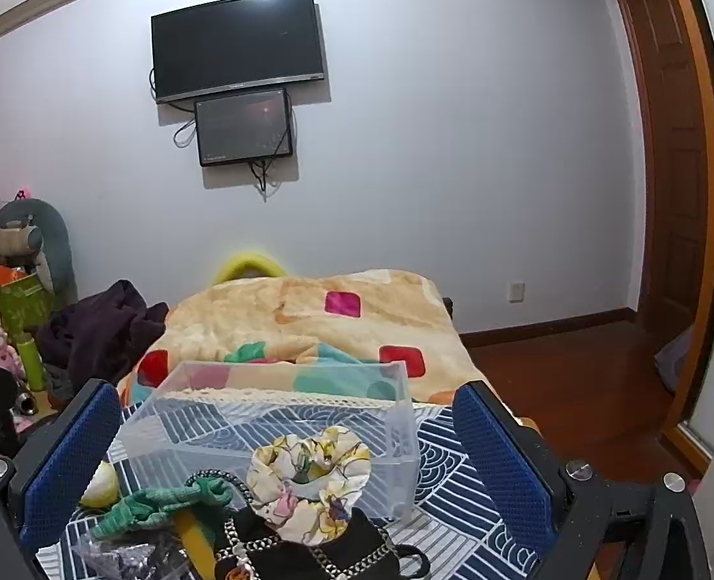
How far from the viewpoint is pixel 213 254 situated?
1.662m

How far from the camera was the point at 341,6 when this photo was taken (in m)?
1.407

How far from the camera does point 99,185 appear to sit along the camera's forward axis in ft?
4.928

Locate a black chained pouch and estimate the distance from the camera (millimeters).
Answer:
[315, 557], 221 millimeters

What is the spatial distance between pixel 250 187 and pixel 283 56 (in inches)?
22.85

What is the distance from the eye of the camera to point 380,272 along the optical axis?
106.3cm

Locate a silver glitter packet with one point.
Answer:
(135, 557)

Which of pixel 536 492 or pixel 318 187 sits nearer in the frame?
pixel 536 492

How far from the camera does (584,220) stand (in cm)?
181.2

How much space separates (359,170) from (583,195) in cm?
118.2

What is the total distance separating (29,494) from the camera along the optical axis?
5.3 centimetres

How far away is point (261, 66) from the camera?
1390 millimetres

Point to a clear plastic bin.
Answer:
(270, 415)

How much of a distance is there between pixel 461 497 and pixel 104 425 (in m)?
0.309

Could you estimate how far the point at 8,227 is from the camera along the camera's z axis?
1.341 m

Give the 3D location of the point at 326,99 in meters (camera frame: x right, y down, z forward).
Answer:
(-0.103, -0.793, 1.525)

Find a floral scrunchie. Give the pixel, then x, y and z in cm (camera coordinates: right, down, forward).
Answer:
[309,480], at (-2.9, 13.2, 25.3)

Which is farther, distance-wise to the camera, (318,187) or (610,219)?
(610,219)

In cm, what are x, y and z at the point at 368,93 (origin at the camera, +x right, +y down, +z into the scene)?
(7.5, -82.2, 153.7)

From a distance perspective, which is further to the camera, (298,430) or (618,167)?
(618,167)

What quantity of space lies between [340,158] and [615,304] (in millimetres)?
1774
